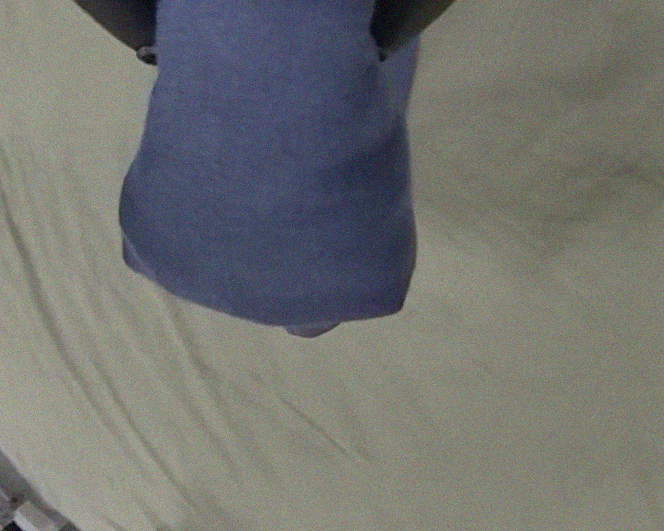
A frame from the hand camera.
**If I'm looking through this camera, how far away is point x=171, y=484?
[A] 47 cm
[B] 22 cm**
[A] 47 cm

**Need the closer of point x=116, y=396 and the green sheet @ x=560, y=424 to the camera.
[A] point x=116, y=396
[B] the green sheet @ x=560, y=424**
[B] the green sheet @ x=560, y=424

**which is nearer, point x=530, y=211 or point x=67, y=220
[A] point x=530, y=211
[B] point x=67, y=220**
[A] point x=530, y=211

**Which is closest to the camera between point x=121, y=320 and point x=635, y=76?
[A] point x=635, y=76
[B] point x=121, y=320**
[A] point x=635, y=76

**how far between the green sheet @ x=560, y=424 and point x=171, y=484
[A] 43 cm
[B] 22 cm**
[A] 43 cm

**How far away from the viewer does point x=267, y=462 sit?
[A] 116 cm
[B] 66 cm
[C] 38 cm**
[C] 38 cm

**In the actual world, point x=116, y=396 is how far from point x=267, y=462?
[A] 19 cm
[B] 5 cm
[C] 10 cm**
[A] 19 cm

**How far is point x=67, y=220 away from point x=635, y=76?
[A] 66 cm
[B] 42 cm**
[B] 42 cm

